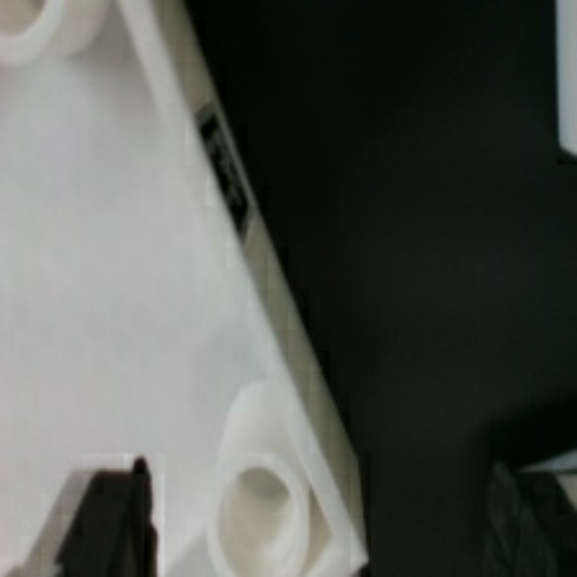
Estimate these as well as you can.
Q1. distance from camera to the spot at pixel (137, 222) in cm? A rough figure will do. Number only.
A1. 14

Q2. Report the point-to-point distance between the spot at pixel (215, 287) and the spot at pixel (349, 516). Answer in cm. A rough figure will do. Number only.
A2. 6

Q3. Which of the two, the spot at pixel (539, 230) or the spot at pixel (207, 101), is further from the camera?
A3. spot at pixel (539, 230)

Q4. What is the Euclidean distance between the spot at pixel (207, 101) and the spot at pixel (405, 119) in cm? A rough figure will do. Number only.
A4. 6

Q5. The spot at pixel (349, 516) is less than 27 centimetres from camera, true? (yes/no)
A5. Yes

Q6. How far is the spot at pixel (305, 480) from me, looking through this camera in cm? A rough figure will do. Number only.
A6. 13

